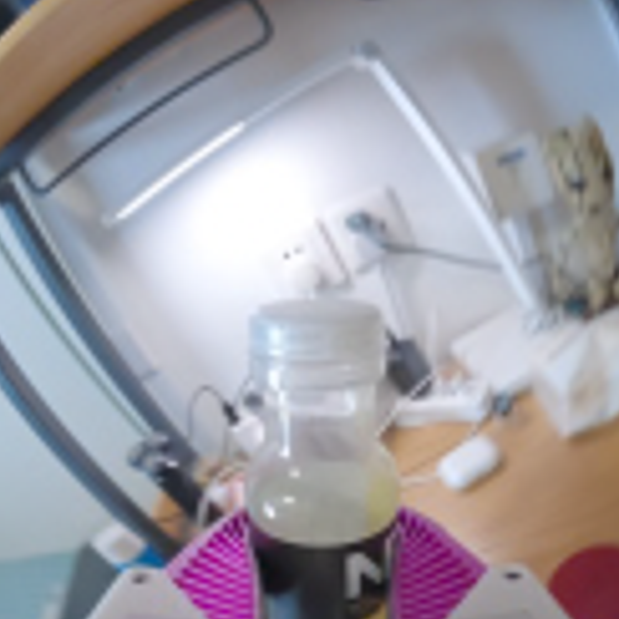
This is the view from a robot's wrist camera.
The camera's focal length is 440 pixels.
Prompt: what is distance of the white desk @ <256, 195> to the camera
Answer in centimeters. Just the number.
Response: 29.3

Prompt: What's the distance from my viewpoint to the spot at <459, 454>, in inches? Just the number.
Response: 8.7

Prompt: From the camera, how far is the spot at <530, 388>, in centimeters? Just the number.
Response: 24.8

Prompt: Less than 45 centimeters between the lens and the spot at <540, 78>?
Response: yes

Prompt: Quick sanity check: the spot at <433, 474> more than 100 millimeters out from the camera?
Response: yes

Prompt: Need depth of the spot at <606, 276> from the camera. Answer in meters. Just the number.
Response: 0.226

